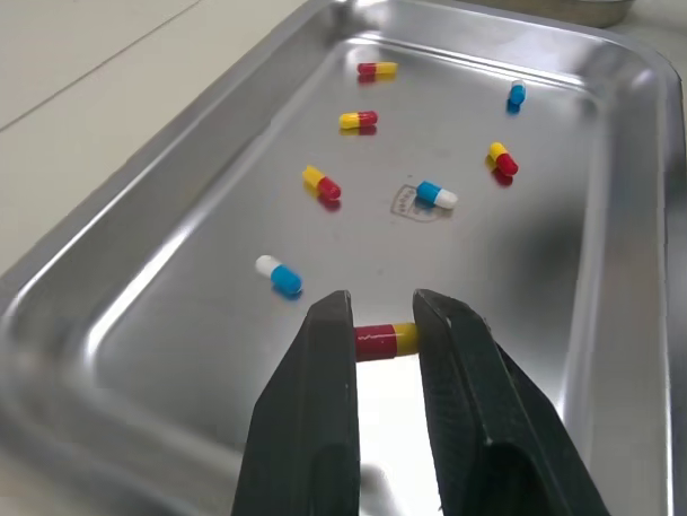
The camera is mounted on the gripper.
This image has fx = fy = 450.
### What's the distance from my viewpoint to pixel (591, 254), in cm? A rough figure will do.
Around 18 cm.

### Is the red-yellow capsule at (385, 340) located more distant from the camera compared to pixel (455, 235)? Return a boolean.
False

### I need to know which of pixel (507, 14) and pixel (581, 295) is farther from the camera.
Pixel (507, 14).

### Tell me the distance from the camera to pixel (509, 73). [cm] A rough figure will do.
Around 27 cm.

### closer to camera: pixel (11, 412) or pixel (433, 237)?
Pixel (11, 412).

